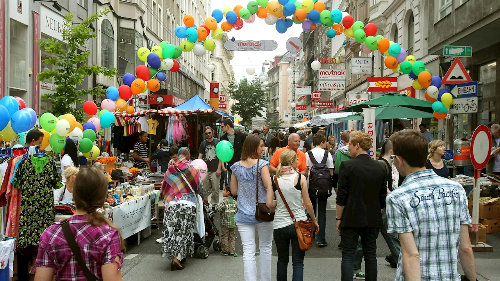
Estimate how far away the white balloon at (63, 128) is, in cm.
764.8
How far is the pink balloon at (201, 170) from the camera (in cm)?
748.8
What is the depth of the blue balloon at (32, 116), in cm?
736.3
